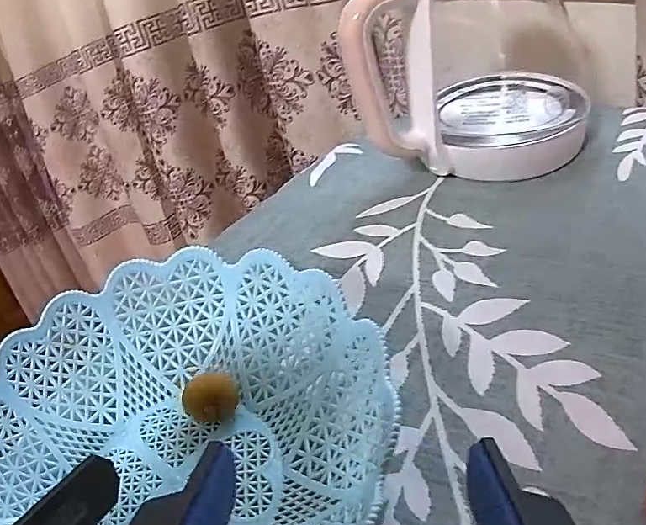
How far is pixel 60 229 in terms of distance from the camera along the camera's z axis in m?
1.361

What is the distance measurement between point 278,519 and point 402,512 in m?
0.054

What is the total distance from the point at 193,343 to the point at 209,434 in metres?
0.055

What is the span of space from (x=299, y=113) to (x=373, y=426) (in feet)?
1.884

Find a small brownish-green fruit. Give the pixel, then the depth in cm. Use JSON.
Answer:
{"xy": [209, 397], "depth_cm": 24.2}

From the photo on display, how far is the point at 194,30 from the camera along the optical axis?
2.179 feet

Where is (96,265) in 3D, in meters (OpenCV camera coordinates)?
(-0.587, -0.003, 1.252)

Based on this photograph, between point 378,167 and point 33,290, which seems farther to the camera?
point 33,290

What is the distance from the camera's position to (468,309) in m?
0.272

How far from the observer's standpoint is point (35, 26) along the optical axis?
0.949 metres

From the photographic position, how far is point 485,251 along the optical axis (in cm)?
30.8

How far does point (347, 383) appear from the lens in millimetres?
217

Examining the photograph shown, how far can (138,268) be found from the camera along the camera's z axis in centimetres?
27.6

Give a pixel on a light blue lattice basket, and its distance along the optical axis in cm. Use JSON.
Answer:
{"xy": [79, 344], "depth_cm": 26.6}

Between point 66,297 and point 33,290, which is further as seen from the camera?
point 33,290

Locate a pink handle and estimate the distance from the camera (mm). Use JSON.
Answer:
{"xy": [357, 49], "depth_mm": 330}

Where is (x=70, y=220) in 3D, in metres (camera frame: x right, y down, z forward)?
(-0.628, -0.117, 1.178)

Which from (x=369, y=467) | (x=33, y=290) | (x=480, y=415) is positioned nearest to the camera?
(x=369, y=467)

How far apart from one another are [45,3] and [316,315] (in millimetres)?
1075

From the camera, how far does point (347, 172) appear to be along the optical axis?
44.0 centimetres
